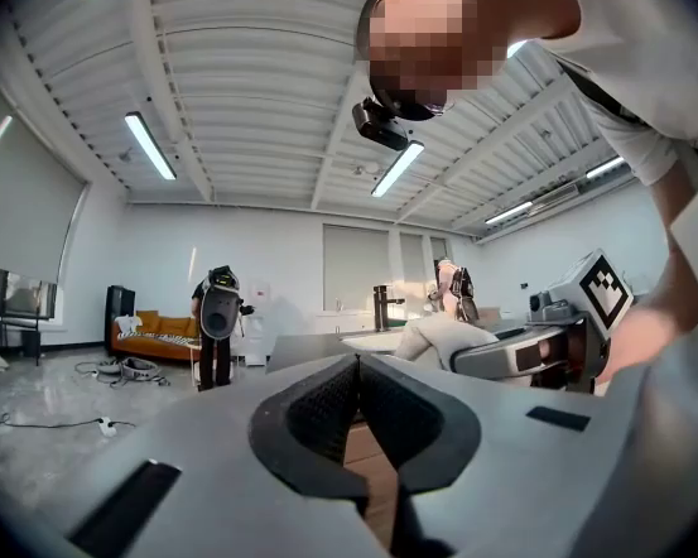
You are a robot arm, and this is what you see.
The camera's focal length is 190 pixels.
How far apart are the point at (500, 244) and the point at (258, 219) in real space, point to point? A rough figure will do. My estimate is 615 cm.
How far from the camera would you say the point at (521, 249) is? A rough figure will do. About 390 cm.
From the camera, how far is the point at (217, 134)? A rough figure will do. The depth is 175 cm.
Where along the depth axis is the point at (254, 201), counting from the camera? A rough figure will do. About 317 cm from the camera.
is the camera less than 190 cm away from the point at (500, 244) No
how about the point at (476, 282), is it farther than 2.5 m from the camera Yes
